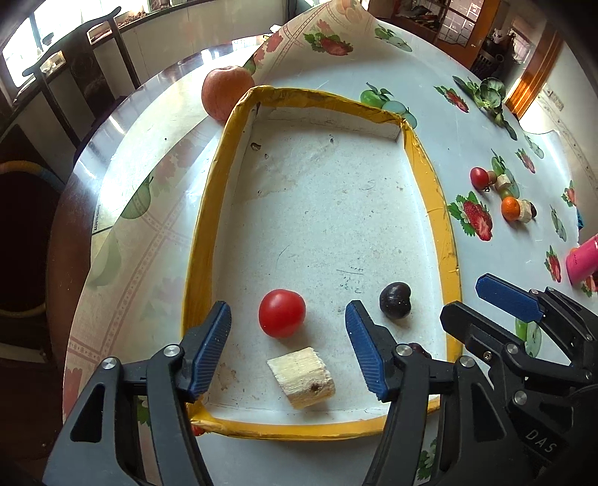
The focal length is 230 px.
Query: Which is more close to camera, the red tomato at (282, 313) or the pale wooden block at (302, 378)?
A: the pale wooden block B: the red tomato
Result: A
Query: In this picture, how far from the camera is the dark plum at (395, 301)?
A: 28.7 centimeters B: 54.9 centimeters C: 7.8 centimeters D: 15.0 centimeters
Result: D
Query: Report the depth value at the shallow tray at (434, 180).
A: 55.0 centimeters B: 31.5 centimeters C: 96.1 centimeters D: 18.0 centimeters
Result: D
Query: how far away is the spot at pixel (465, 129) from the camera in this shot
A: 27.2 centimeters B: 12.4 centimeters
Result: A
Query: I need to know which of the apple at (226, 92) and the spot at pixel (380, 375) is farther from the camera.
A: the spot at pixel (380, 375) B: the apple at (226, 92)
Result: B
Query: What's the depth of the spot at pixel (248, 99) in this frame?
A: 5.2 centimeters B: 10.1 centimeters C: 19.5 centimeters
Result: C
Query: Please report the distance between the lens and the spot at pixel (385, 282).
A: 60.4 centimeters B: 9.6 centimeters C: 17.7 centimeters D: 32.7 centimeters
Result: C
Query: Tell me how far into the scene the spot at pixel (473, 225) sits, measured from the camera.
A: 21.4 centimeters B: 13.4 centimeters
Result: A
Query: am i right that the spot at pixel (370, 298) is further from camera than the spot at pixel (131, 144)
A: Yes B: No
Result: B
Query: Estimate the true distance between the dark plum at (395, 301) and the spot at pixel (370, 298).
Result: 2.4 centimeters
